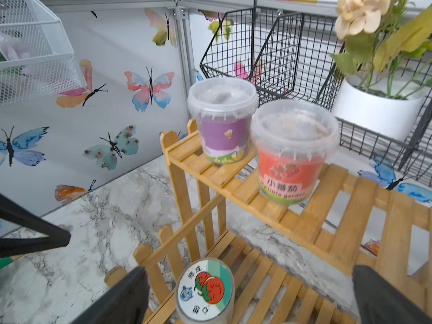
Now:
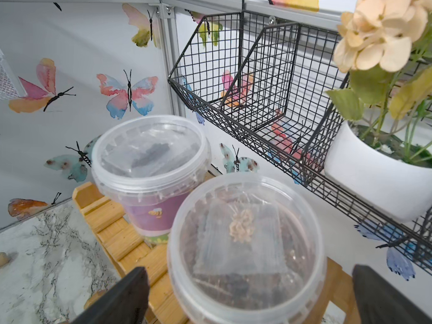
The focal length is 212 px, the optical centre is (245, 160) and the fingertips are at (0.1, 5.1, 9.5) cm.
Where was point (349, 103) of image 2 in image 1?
[346, 63]
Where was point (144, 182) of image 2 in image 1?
[225, 107]
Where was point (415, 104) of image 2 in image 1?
[391, 58]
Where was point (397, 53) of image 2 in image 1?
[373, 21]
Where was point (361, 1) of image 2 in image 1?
out of view
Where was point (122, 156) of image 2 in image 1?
[203, 99]
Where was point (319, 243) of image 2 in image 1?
[334, 123]
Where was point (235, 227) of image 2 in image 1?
[285, 126]
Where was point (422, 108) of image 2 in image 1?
[395, 64]
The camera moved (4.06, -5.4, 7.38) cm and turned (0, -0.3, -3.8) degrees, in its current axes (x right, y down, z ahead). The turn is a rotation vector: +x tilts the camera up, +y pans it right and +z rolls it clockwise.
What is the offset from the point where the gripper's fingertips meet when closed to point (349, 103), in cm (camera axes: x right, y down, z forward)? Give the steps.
Same point in image 1: (346, 63)
Lens distortion: small, but non-square pixels can throw off triangulation
Estimated depth ≈ 17.1 cm
Right of the camera ≈ 8.4 cm
Down from the camera ≈ -4.2 cm
Offset = (right, down, depth) - fingertips = (8.4, -4.2, 17.1) - (0.1, 5.1, 9.5) = (8.3, -9.3, 7.6) cm
Is that point where the fingertips would close? no
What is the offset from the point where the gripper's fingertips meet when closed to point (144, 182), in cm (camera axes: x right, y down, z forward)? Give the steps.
Same point in image 1: (225, 107)
Lens distortion: small
With the camera's turn undone = (225, 107) rotated by (0, 0.3, 3.8) degrees = (230, 106)
Disparity in x = 230 - 144 = 86 px
Pixels from centre = 230 - 245 = -15 px
Depth = (focal length * move right - pixels from centre * move ahead) / disparity = (212 * 4.06 - (-15) * 7.38) / 86 = (860.72 - (-110.7)) / 86 = 971.42 / 86 = 11.3 cm
Right of the camera = (x - centre x) * depth / focal length = (144 - 245) * 11.3 / 212 = -5.4 cm
Down from the camera = (y - centre y) * depth / focal length = (182 - 160) * 11.3 / 212 = 1.2 cm
Offset = (right, down, depth) - fingertips = (-5.4, 1.2, 11.3) - (0.1, 5.1, 9.5) = (-5.5, -3.9, 1.8) cm
Is that point where the fingertips would close? no
